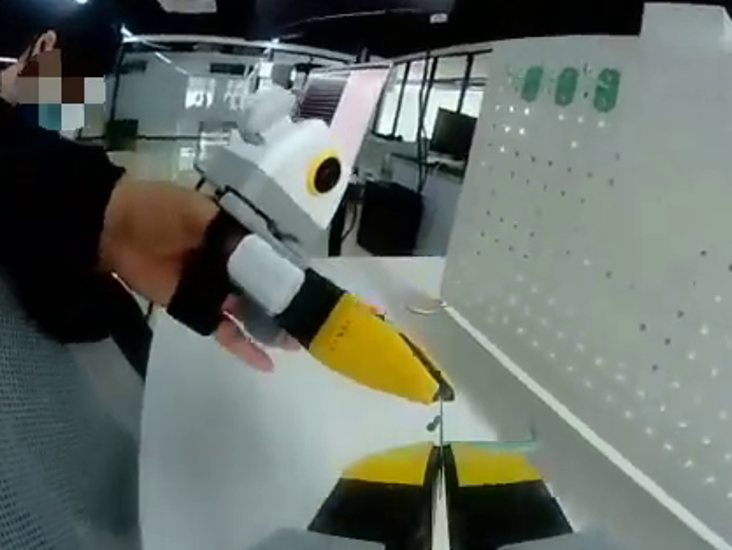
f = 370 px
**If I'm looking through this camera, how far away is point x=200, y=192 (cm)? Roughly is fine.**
19

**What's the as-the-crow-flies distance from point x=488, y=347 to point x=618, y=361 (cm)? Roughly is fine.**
18

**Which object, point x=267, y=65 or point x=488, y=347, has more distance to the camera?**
point x=267, y=65

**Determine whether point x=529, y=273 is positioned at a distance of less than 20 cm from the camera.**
No.

